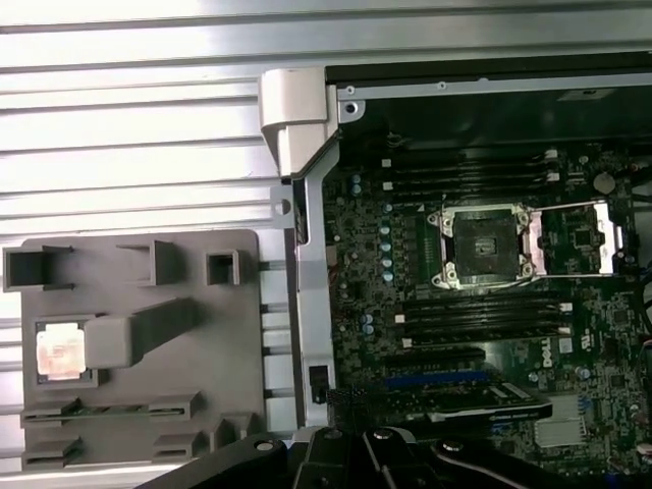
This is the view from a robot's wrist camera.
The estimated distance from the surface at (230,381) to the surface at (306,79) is 27 cm.
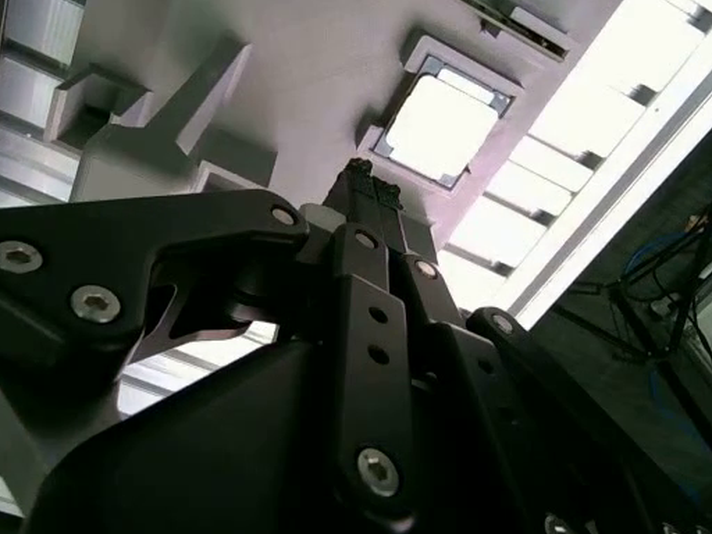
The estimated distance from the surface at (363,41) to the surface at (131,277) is 21 cm.
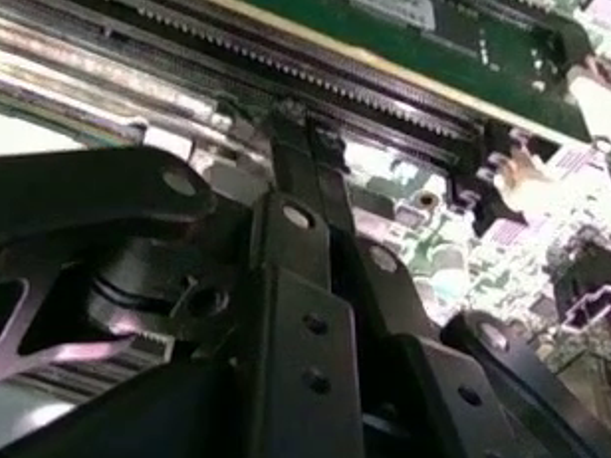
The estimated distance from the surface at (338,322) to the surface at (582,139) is 5 cm.
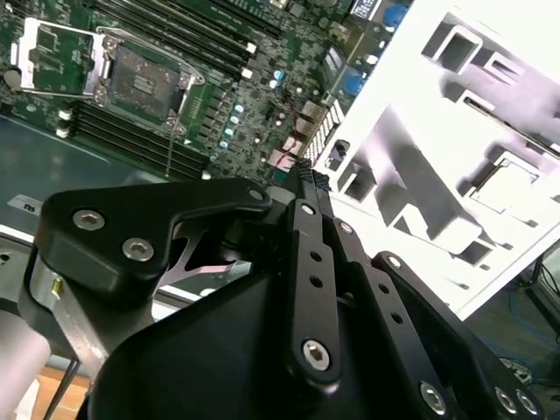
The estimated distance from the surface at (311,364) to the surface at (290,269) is 3 cm.
